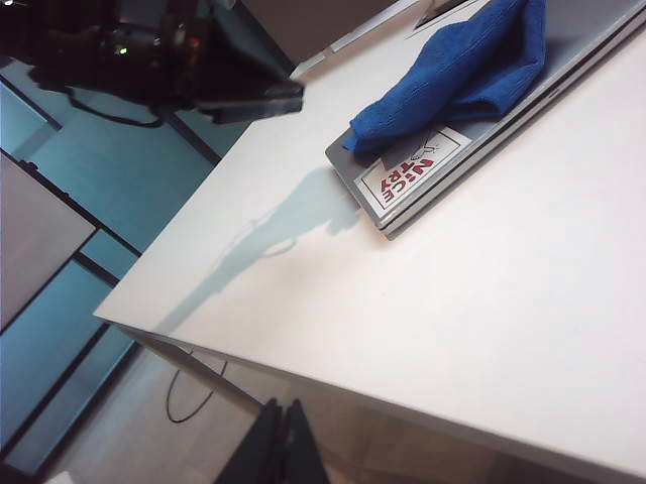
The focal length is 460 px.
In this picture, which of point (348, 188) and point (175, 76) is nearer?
point (175, 76)

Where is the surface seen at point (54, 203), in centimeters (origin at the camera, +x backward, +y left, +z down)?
(-207.5, 123.5, -16.8)

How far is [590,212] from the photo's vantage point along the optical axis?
9.86 inches

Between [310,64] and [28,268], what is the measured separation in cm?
162.3

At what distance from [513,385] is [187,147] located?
133.37 inches

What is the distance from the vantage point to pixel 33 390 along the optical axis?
2515 mm

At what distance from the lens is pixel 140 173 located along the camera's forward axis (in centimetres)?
308.8

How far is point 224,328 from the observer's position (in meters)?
0.453

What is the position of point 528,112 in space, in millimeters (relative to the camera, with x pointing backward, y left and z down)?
(-337, -146, -94)

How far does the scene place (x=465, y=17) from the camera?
596 mm

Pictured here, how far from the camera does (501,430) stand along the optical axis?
20.2cm

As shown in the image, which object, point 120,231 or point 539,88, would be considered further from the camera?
point 120,231

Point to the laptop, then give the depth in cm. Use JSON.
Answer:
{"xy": [565, 76], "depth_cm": 33.1}

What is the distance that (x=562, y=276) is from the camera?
0.235 metres

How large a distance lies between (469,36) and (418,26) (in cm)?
38.6

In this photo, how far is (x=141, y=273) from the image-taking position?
32.76 inches

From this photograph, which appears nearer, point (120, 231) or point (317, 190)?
point (317, 190)

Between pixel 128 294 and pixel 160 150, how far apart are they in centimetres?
264.1
